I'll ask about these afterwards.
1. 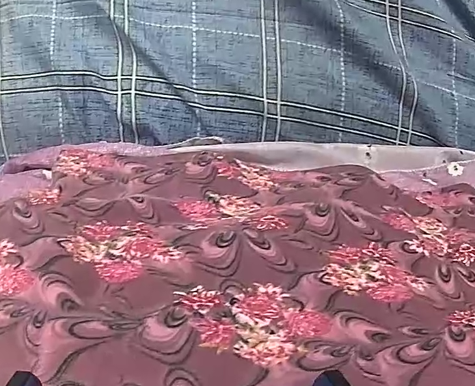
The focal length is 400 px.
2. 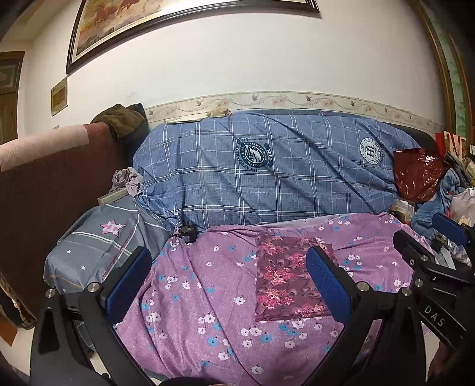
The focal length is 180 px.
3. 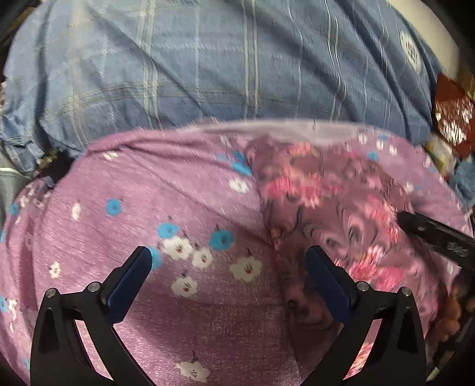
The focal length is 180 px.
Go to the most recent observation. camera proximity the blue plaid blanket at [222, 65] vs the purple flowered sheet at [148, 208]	the purple flowered sheet
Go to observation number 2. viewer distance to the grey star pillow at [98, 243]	45 cm
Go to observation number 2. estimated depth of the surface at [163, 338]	29 cm
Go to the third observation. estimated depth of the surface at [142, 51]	17 cm
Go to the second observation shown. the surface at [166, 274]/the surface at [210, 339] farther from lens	the surface at [166, 274]
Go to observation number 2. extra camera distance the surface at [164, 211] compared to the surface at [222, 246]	12 cm
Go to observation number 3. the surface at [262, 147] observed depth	19 cm
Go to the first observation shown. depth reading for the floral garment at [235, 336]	17 cm
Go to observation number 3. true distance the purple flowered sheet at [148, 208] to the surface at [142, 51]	22 cm
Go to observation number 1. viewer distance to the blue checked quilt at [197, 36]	38 cm
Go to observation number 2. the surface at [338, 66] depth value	73 cm
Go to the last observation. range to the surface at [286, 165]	17 cm
